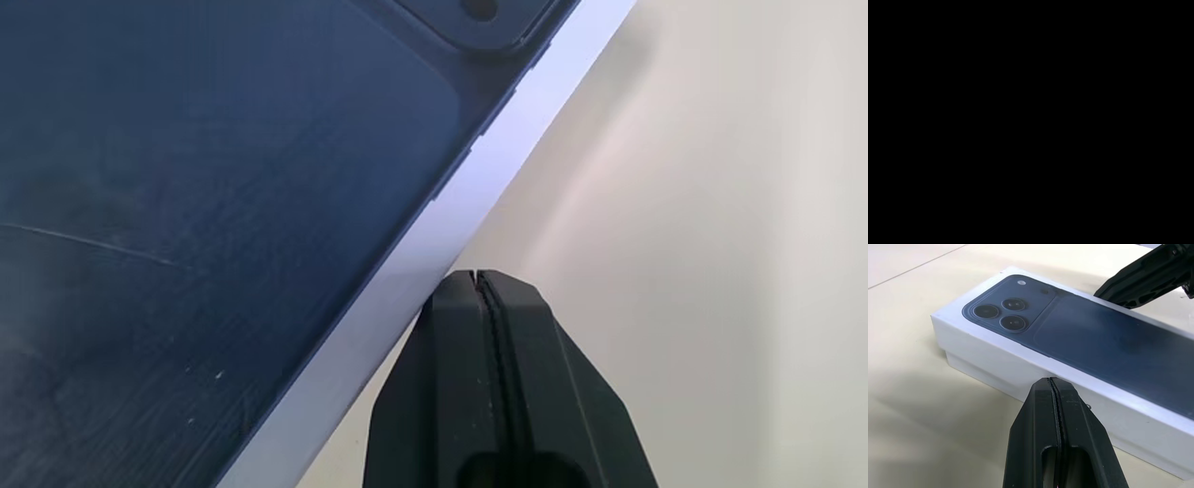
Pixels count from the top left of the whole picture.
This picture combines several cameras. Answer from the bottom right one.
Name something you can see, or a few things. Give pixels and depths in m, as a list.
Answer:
- white box [970, 370]: 0.129 m

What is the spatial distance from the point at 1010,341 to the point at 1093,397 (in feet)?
0.160

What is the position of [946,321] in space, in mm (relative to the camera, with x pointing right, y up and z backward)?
(-45, 24, -107)

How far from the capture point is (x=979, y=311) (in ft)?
0.379

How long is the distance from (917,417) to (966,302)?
7.2cm

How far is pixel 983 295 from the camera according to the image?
0.127m

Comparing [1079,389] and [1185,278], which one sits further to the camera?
[1185,278]

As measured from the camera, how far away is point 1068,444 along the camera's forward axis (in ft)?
0.188

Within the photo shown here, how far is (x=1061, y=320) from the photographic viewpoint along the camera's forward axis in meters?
0.125

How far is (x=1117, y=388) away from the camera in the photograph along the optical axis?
9.2cm

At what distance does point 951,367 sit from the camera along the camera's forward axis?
0.450ft

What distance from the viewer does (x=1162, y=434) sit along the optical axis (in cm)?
9.0

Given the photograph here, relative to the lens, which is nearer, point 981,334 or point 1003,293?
point 981,334

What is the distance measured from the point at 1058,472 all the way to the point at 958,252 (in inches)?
11.21

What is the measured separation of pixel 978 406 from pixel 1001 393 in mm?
17

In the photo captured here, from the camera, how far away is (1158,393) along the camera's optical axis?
0.094m

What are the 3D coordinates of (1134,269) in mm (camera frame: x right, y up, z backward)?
(78, 75, -151)

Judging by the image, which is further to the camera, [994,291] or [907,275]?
[907,275]
